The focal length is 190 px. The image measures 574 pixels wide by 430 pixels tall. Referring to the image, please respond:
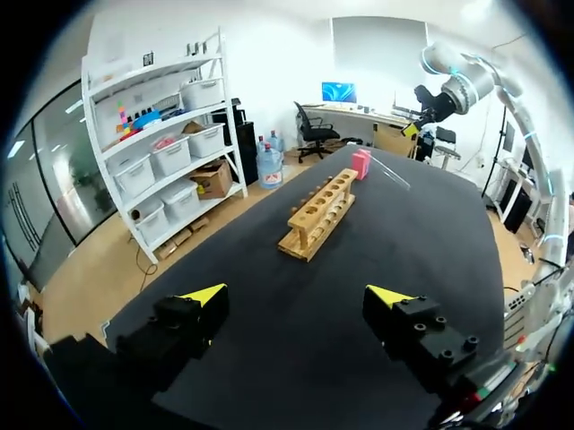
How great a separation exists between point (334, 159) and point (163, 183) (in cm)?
121.4

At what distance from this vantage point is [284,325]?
0.249m

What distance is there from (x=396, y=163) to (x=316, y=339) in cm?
75.5

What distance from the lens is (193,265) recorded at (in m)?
0.336

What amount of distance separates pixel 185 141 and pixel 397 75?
333.0 centimetres

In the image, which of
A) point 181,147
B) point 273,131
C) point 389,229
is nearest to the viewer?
point 389,229

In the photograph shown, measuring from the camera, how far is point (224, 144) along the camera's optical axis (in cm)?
162.5

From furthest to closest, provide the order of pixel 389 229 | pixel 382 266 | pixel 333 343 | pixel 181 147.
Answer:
pixel 181 147 > pixel 389 229 > pixel 382 266 > pixel 333 343

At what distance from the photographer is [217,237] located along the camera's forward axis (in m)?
0.398

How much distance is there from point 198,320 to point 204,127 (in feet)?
5.881

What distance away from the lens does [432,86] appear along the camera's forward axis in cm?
191.4

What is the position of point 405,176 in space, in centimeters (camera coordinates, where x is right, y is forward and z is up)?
(41.3, 61.2, 15.8)

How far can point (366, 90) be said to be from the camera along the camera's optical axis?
8.569 ft

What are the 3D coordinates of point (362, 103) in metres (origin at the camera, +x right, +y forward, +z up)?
(1.111, 2.574, 1.921)

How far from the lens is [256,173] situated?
214.9cm

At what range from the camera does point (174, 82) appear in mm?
1167

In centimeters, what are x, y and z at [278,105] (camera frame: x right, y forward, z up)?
(-25.7, 242.5, 168.2)

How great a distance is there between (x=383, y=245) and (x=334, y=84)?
2976 millimetres

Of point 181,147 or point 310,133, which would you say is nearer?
point 181,147

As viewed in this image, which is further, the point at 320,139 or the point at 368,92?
the point at 368,92

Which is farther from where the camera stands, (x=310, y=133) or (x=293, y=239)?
(x=310, y=133)

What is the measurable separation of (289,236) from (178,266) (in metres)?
0.244

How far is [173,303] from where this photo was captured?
2.68 inches
